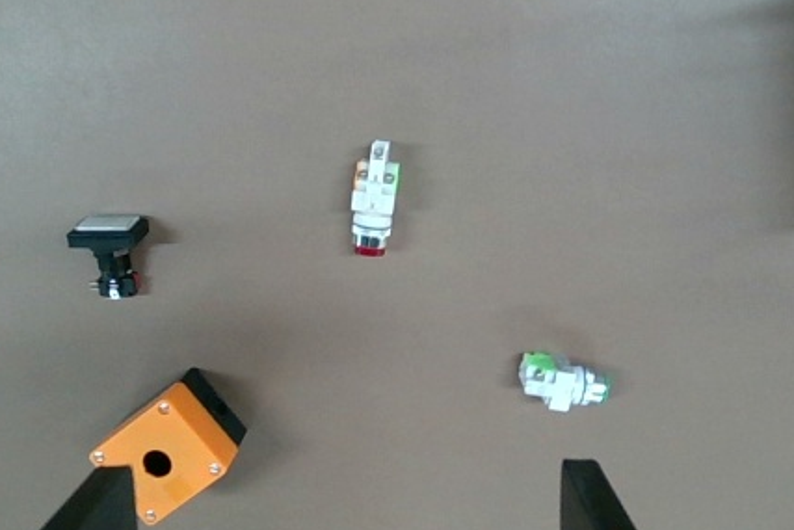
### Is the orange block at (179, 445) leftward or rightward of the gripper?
Left.

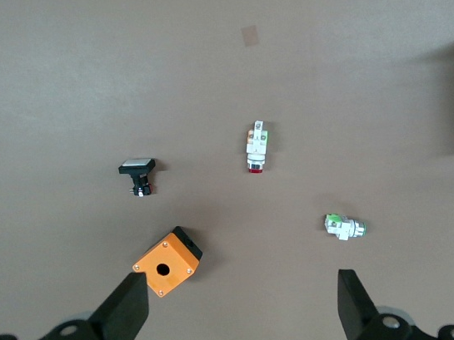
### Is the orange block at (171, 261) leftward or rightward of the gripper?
Left.

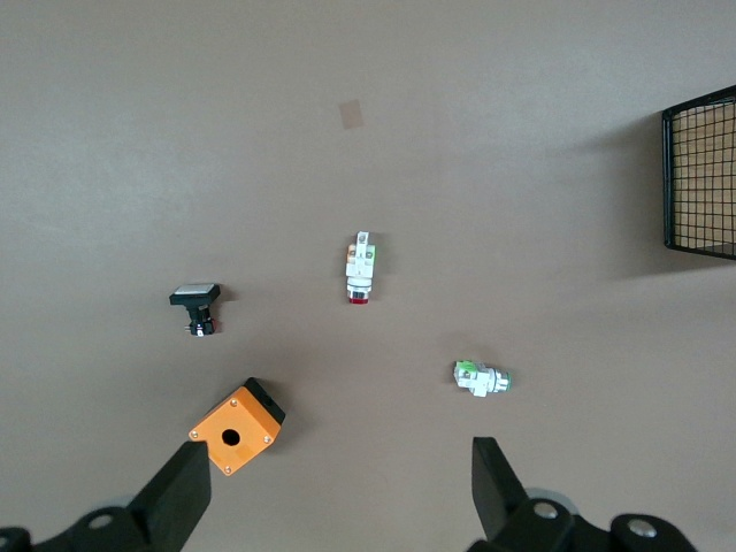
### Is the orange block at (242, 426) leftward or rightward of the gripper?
Left.

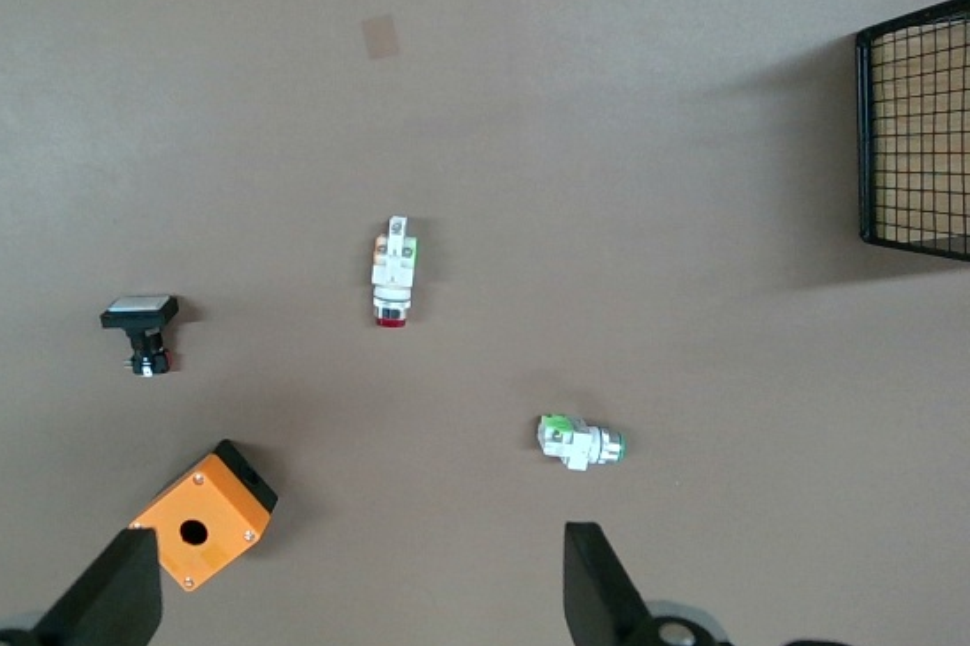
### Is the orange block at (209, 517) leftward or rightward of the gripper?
Left.

